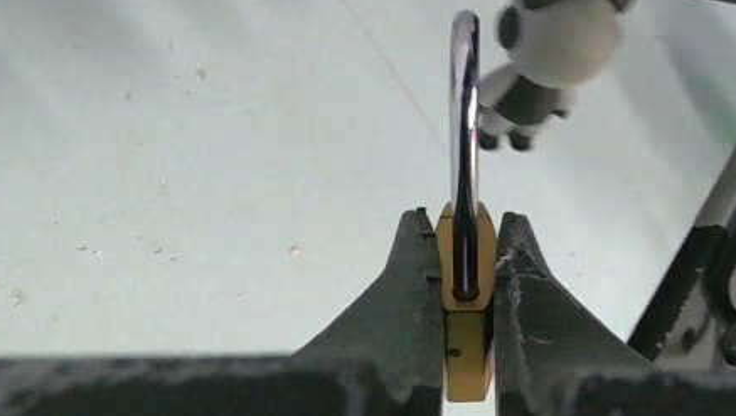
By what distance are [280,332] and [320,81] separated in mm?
79

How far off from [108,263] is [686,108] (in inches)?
10.96

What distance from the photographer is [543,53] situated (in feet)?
0.52

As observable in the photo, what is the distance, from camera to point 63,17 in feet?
0.65

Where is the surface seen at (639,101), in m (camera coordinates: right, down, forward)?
(0.129, -0.050, 0.327)

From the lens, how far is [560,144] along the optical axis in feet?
0.97

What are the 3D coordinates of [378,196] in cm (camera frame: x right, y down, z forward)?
(0.4, -0.4, 24.5)

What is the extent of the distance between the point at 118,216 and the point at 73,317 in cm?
2.7

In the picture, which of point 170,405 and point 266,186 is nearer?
point 170,405

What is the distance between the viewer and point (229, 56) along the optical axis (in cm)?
22.1

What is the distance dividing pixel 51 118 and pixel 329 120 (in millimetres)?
79

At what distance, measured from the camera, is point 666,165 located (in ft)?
1.10

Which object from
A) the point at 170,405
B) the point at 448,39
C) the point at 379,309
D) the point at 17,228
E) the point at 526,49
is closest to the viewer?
the point at 170,405

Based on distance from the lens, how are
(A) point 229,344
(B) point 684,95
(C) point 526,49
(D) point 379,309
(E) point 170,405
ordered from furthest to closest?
1. (B) point 684,95
2. (A) point 229,344
3. (C) point 526,49
4. (D) point 379,309
5. (E) point 170,405

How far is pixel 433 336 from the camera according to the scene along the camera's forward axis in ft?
0.29

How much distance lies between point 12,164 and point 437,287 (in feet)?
0.43

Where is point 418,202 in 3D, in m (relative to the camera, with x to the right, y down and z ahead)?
(0.018, -0.002, 0.254)

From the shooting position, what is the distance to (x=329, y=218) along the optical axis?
0.772 feet

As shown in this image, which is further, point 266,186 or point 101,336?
point 266,186

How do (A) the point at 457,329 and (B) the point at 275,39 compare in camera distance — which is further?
(B) the point at 275,39

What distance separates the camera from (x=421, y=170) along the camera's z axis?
0.839 ft

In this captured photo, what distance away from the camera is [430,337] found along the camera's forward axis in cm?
8.8

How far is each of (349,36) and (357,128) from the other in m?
0.03
